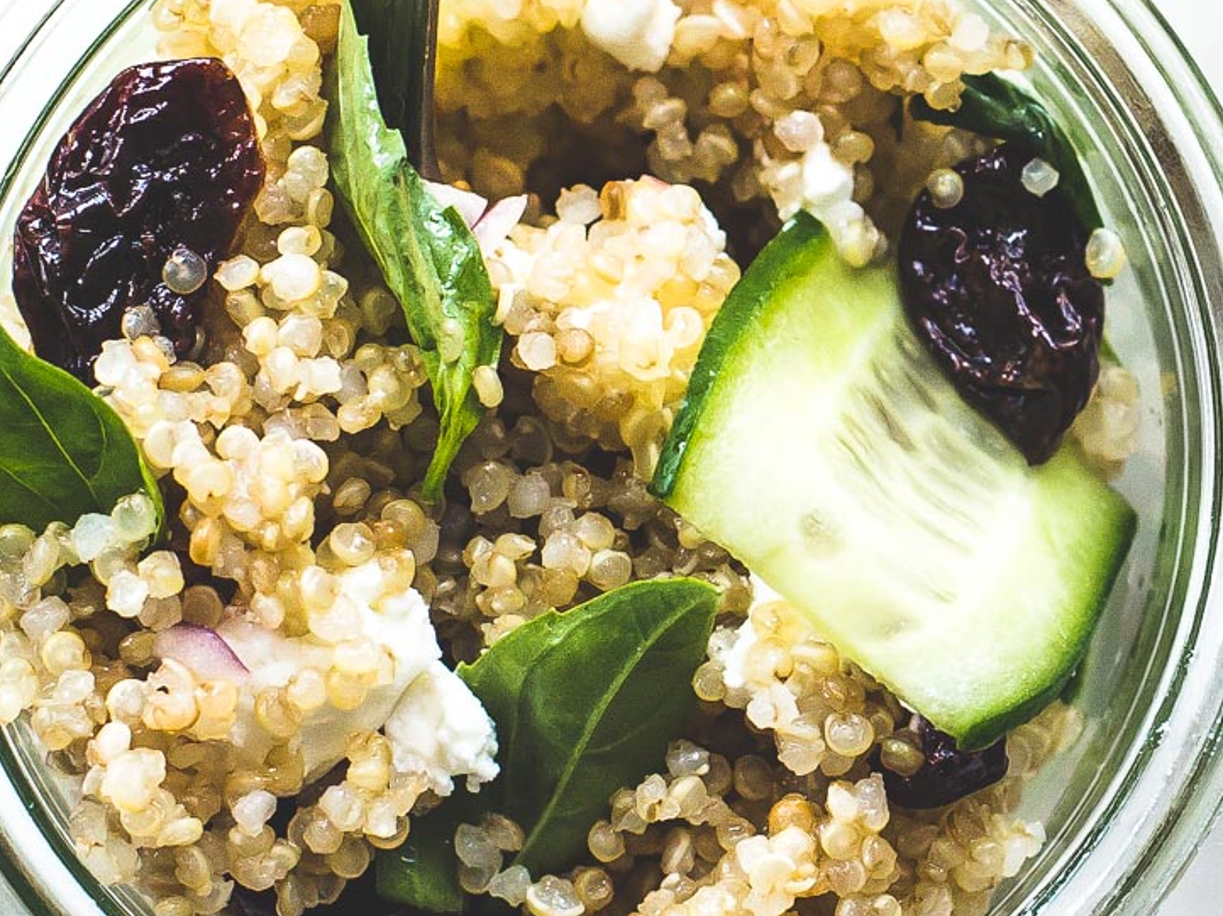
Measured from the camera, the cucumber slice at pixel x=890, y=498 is 0.250 metres away.
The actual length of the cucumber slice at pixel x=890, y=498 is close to 0.031 metres.
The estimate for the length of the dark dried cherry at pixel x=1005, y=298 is 0.020 metres.
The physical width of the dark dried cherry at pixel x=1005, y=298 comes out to 0.012 metres.
